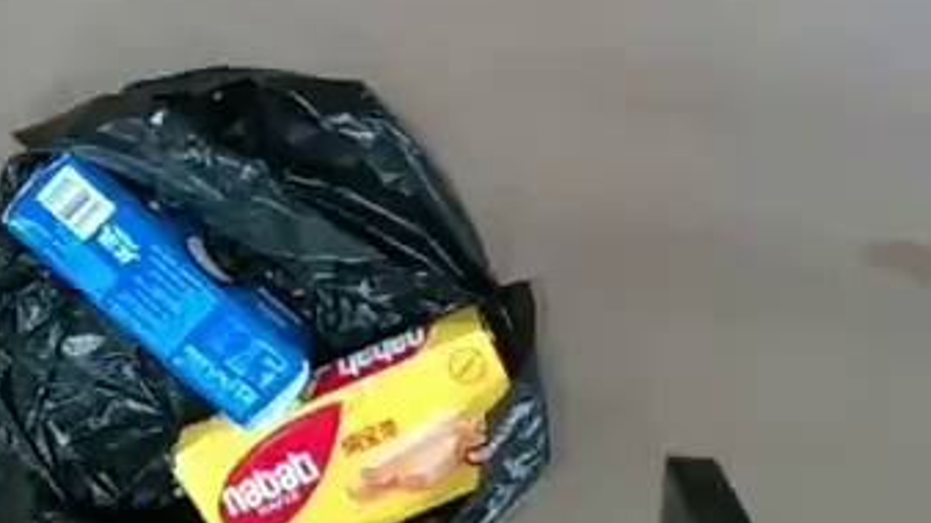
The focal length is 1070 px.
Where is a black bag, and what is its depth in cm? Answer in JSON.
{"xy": [117, 403], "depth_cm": 64.8}
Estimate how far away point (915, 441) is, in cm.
65.2
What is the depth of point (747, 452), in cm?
65.5
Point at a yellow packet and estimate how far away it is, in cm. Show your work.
Position in the image: (345, 452)
Opposite edges: (201, 516), (509, 382)
Apparent size = √((509 − 201)² + (516 − 382)²) = 336 px
Real size ≈ 19.9 cm
Distance = focal length × real size ÷ apparent size = 1070 × 19.9 ÷ 336 = 63.4 cm
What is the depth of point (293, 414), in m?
0.62
